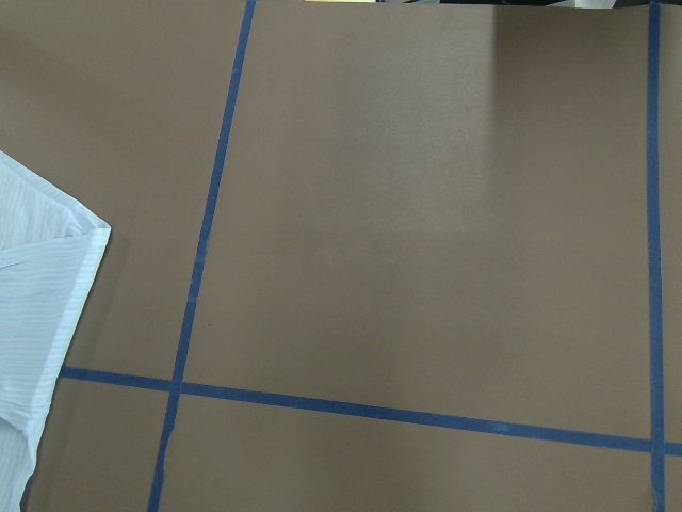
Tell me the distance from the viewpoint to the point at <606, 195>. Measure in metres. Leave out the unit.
0.436
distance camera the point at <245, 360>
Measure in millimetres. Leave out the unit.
436
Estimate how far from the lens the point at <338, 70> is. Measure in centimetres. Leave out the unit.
49.4
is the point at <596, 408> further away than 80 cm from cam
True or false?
false
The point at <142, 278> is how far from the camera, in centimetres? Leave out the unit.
46.5
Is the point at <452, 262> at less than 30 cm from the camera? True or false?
false
